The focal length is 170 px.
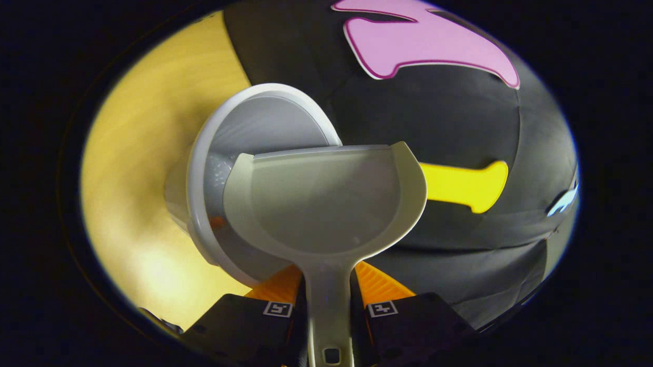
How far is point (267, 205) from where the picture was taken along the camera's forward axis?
0.176m

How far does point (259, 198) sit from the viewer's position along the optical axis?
0.592 ft

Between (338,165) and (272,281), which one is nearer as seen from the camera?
(272,281)

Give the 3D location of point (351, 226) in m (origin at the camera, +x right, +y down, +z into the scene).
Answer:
(0.025, 0.049, 0.162)

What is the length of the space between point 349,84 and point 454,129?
0.317 m

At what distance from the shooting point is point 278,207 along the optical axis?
17.5cm

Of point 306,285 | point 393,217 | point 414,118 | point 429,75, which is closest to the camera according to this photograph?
point 306,285

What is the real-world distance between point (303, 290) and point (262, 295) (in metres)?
0.028

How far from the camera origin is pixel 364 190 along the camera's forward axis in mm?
178

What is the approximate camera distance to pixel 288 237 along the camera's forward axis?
6.22 inches

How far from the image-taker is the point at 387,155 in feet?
0.620

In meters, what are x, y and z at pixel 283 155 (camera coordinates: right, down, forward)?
(-0.052, -0.038, 0.194)

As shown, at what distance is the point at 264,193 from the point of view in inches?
7.19

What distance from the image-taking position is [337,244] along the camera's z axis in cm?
15.4

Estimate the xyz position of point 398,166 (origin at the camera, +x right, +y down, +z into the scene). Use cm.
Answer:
(8.4, -2.3, 18.3)

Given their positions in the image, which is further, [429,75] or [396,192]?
[429,75]

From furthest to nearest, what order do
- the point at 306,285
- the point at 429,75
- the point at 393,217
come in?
the point at 429,75 → the point at 393,217 → the point at 306,285

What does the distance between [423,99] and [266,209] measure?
1.453 feet

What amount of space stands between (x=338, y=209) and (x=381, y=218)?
4.7 centimetres

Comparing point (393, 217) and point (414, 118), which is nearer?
point (393, 217)

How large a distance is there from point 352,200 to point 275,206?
0.083 meters

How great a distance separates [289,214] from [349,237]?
6.8cm

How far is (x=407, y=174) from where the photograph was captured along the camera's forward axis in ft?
0.561
